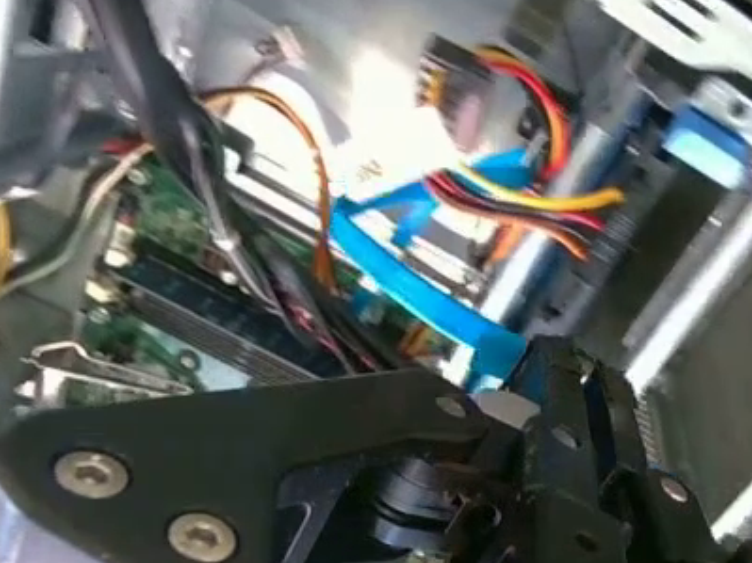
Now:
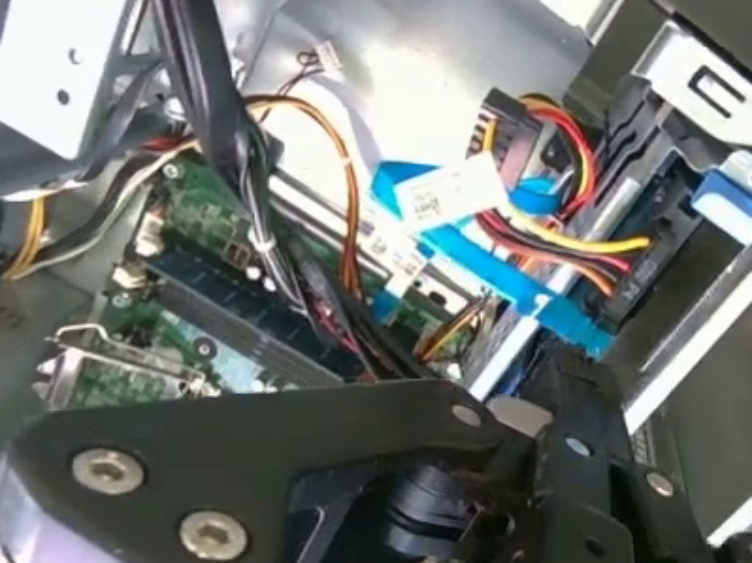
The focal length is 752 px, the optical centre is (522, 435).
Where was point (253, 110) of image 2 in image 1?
[210, 101]
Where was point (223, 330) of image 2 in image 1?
[204, 340]
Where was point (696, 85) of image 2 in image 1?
[653, 2]
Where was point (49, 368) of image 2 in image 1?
[29, 390]
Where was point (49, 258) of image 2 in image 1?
[21, 277]
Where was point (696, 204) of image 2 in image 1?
[671, 147]
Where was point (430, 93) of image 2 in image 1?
[399, 74]
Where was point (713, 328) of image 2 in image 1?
[702, 289]
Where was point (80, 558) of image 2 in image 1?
moved
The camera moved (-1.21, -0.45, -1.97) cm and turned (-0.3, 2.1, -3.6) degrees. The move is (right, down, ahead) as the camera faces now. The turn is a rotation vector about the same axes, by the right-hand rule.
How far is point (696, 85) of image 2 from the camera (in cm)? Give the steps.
Same point in image 1: (653, 2)
Lens distortion: small
Corrected for the turn = (653, 2) rotated by (0.3, -2.1, 3.6) degrees = (652, 8)
Disparity in y = 8 − 85 = -77 px
Pixels from centre = 8 − 435 = -427 px
Depth = (focal length × move down − pixels from centre × move ahead) / disparity = (752 × (-0.45) − (-427) × (-1.97)) / (-77) = (-338.4 − 841.19) / (-77) = -1179.59 / (-77) = 15.3 cm
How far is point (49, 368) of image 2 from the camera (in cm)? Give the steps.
Same point in image 1: (29, 390)
Lens distortion: small
Corrected for the turn = (29, 390) rotated by (0.3, -2.1, 3.6) degrees = (-8, 352)
Disparity in x = -8 − 49 = -57 px
Pixels from centre = -8 − 522 = -530 px
Depth = (focal length × move right − pixels from centre × move ahead) / disparity = (752 × (-1.21) − (-530) × (-1.97)) / (-57) = (-909.92 − 1044.1) / (-57) = -1954.02 / (-57) = 34.3 cm
